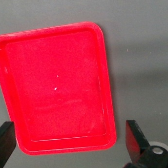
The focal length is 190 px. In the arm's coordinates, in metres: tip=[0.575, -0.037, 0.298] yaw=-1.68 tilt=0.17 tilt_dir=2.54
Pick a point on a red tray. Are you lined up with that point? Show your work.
Red tray: pixel (54, 89)
Where the gripper would land: (88, 58)
Gap right in the picture ≈ -0.089 m
Gap up in the picture ≈ -0.082 m
Picture right, in the arm's axes = (cos(yaw), sin(yaw)) = (cos(-1.68), sin(-1.68)) = (-0.109, -0.994)
Picture up, in the arm's axes = (-sin(yaw), cos(yaw)) = (0.994, -0.109)
Move = gap right × picture right + gap up × picture up = -0.089 × (-0.109, -0.994) + (-0.082) × (0.994, -0.109) = (-0.072, 0.097) m
Target = tip + move = (0.575, -0.037) + (-0.072, 0.097) = (0.503, 0.060) m
Distance to move = √((-0.072)² + 0.097²) = 0.121 m
Lined up (within 0.02 m)? 0.121 ≥ 0.02, so no
